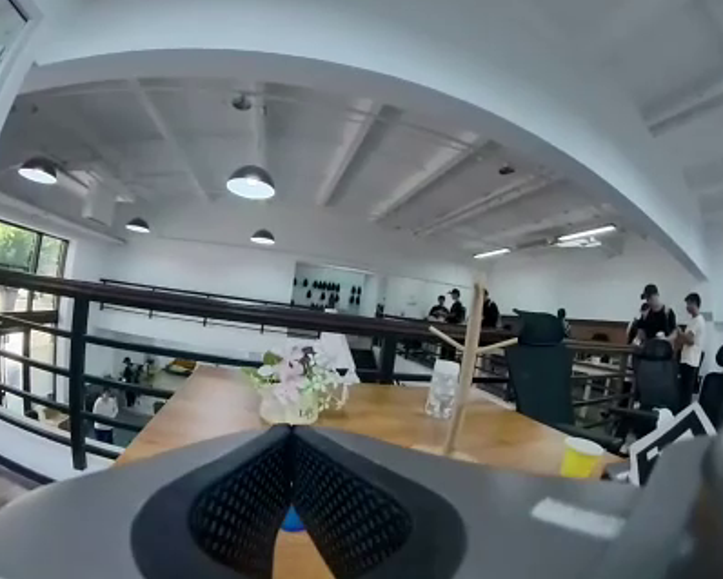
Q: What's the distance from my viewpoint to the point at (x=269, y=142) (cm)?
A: 399.7 centimetres
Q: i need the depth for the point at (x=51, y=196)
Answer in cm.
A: 267.0 centimetres
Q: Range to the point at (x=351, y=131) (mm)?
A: 3843 millimetres
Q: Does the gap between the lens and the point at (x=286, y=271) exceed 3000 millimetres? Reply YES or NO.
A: YES
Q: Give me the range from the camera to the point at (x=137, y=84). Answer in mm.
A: 2009 millimetres
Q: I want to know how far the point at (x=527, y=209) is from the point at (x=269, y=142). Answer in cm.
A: 501.1 centimetres
